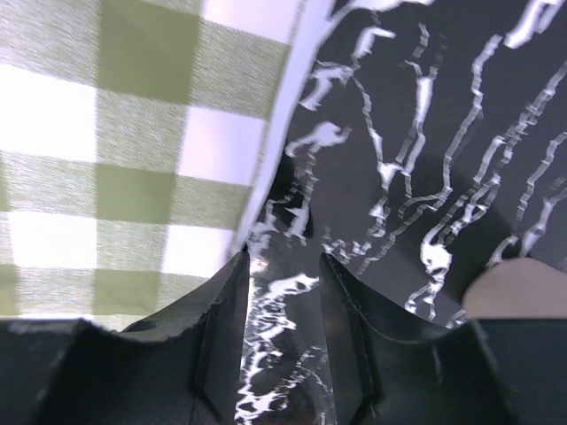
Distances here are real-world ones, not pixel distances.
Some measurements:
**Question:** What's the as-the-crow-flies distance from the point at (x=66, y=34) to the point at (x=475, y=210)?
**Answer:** 178 millimetres

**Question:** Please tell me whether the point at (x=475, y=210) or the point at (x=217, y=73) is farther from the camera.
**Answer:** The point at (x=475, y=210)

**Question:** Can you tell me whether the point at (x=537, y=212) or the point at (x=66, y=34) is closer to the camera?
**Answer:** The point at (x=66, y=34)

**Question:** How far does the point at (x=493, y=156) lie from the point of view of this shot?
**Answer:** 154 millimetres

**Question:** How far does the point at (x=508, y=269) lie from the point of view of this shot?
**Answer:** 200 millimetres

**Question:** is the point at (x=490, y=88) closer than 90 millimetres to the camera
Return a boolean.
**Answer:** False

